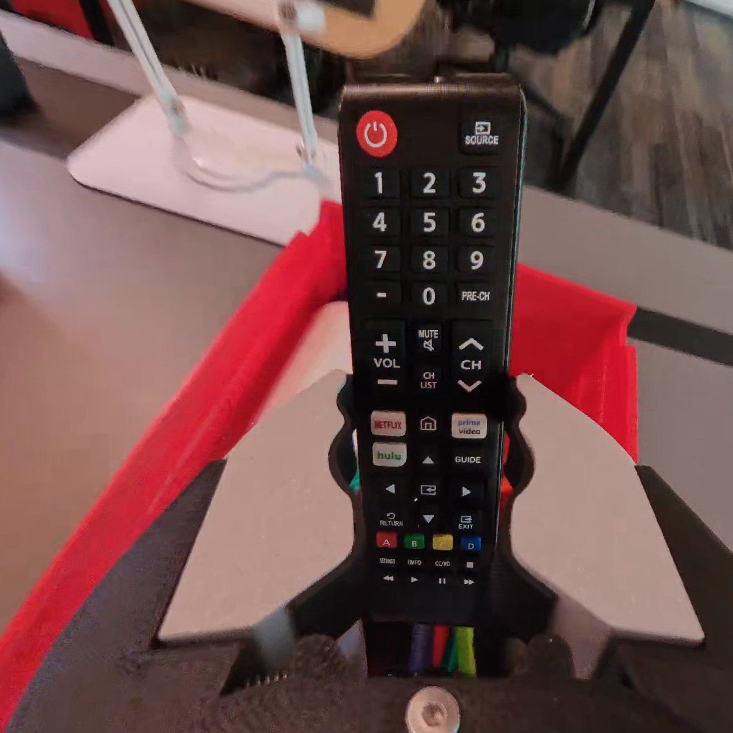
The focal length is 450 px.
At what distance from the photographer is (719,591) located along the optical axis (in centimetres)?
5.7

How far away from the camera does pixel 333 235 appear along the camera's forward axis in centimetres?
31.3

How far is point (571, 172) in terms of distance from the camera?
176.6 centimetres

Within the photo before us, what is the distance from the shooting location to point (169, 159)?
474 millimetres

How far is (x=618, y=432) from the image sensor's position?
223mm

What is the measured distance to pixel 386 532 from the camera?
5.52 inches

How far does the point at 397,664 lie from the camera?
7.25 inches

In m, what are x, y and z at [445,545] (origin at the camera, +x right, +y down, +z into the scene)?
(0.027, 0.058, 0.137)

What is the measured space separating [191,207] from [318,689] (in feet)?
1.466

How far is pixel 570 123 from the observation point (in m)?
2.075

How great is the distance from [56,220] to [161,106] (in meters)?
0.153

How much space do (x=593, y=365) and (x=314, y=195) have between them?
0.312m

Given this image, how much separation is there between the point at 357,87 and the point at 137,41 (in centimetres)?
42.0

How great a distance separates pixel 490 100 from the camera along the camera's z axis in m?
0.105

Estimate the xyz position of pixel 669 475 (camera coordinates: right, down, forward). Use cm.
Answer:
(23.7, 8.5, 31.1)

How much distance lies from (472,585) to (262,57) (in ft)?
7.793

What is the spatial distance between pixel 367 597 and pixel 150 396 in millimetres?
237

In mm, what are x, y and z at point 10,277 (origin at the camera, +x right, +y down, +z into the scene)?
(-252, -61, 382)
